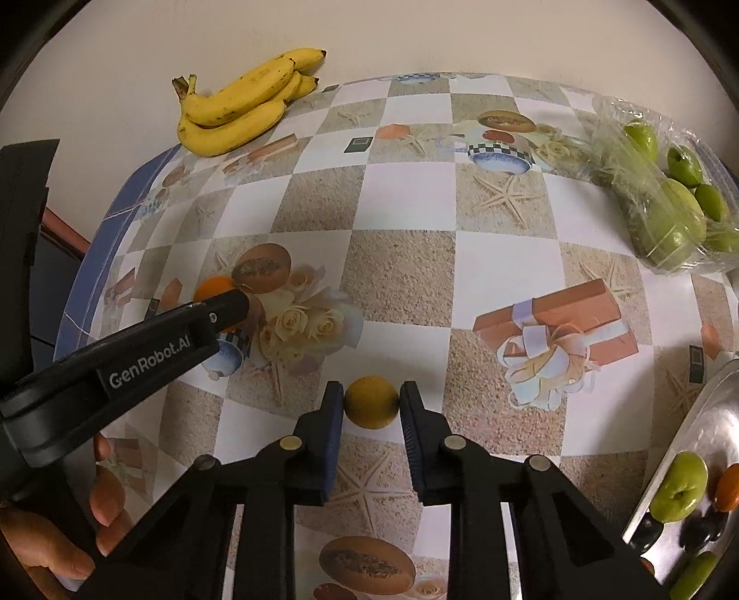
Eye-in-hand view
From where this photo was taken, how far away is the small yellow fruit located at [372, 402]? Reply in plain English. The small yellow fruit located at [372, 402] is at a depth of 11.7 cm.
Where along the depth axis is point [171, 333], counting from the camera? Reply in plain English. The camera is separated from point [171, 333] by 7.3 cm.
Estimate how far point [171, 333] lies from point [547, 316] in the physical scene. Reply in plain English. The actual distance between point [547, 316] and point [171, 333] is close to 16.6 cm.
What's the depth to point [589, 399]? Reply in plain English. The camera sees point [589, 399] at a depth of 10.9 cm.
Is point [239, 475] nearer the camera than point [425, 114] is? yes
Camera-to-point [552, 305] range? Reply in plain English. The camera depth at point [552, 305] is 13.0 cm.
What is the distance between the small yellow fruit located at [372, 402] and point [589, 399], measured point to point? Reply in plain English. The vector from the small yellow fruit located at [372, 402] to point [589, 399] has a length of 11.3 cm.
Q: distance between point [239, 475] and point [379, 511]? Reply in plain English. From point [239, 475] to point [379, 511] it is 8.6 cm.
